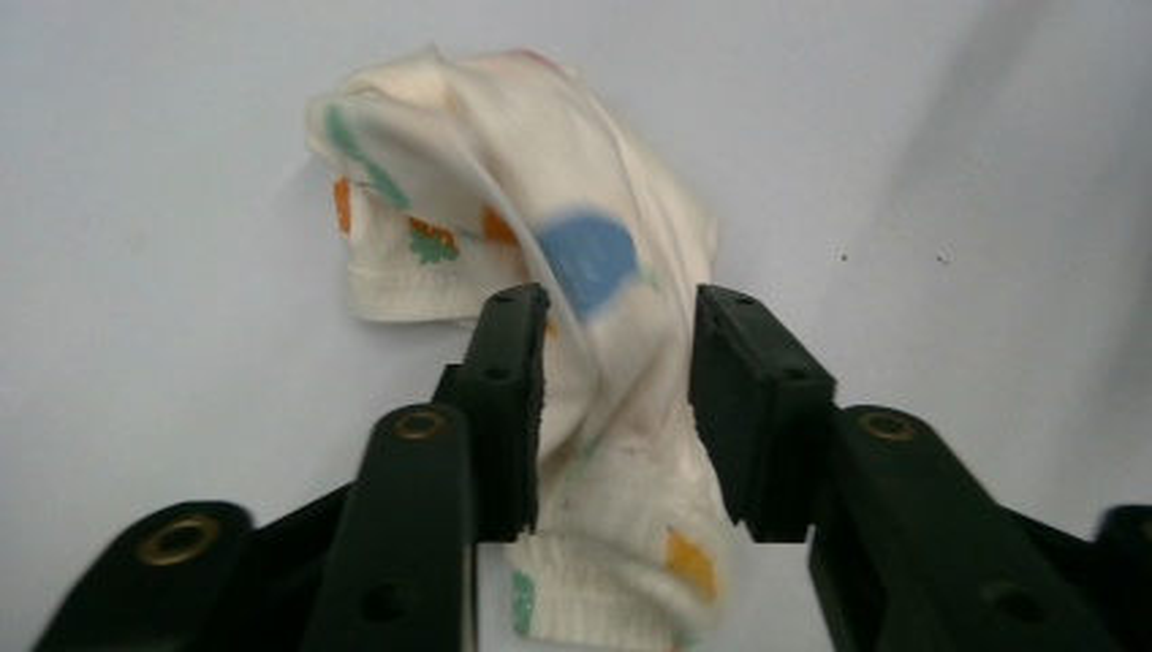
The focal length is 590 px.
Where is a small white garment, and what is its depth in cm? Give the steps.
Location: (501, 188)
Edge pixels: (425, 52), (713, 618)
Size in the image = sqrt((713 - 425)^2 + (618 - 52)^2) = 635 px
Real size: about 17.2 cm
Depth = focal length * real size / size in the image = 590 * 17.2 / 635 = 16.0 cm
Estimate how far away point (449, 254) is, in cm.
17.9
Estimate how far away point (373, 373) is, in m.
0.184
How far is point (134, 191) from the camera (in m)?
0.198
